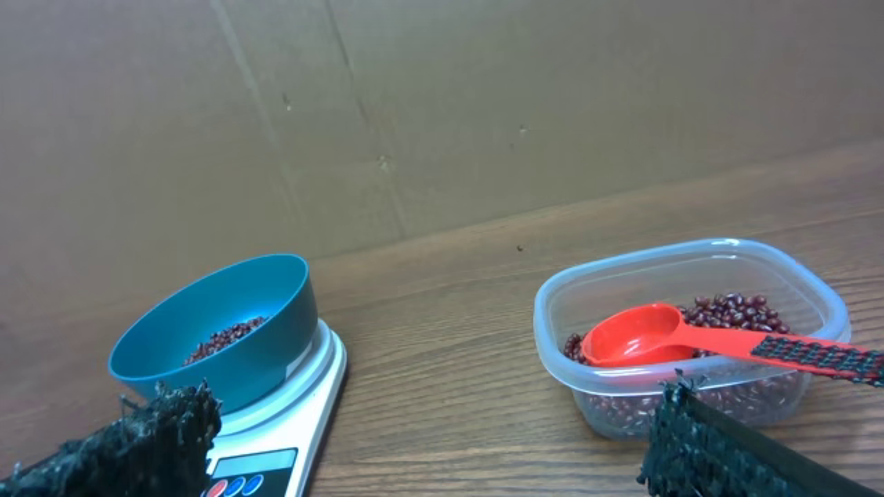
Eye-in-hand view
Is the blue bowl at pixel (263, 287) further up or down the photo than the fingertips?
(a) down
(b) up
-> (b) up
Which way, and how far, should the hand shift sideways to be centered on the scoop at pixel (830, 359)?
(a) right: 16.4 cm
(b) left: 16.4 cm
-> (a) right: 16.4 cm
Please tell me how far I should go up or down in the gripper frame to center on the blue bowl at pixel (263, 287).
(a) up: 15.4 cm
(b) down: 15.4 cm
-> (b) down: 15.4 cm
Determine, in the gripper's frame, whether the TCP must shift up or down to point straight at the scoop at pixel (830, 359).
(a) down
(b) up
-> (a) down
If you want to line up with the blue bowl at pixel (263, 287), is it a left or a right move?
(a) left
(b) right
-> (a) left
